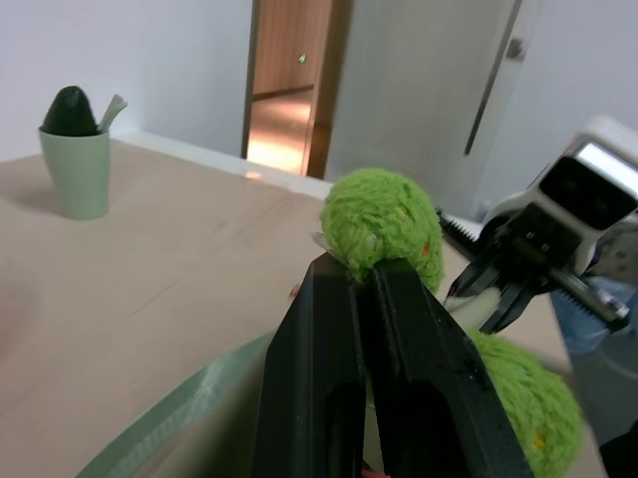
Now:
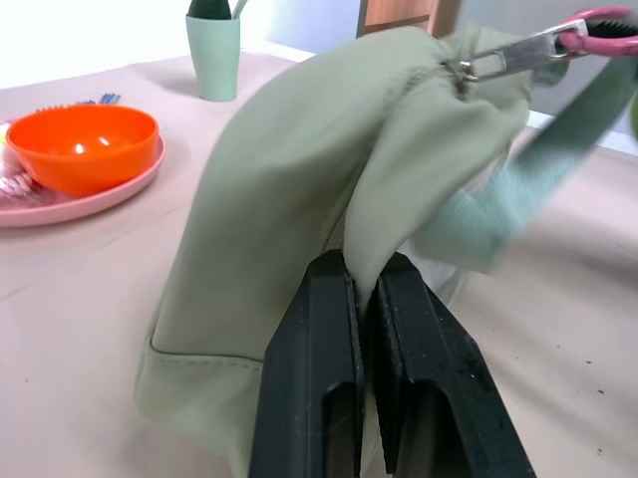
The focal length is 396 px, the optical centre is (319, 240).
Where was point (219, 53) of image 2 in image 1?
[84, 169]
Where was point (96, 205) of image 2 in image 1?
out of view
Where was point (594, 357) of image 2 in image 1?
out of view
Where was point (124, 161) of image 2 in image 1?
out of view
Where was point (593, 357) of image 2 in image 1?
out of view
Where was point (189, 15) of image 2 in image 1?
[44, 130]
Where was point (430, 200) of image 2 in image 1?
out of view
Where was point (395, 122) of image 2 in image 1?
out of view
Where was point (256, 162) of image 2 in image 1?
out of view
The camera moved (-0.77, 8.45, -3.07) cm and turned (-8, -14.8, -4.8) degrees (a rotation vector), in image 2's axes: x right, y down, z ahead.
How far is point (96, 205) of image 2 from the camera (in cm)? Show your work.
Same point in image 1: out of view, so can't triangulate
Depth by eye ≈ 30.9 cm
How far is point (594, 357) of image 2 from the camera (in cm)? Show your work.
Same point in image 1: out of view, so can't triangulate
Depth by eye ≈ 24.4 cm
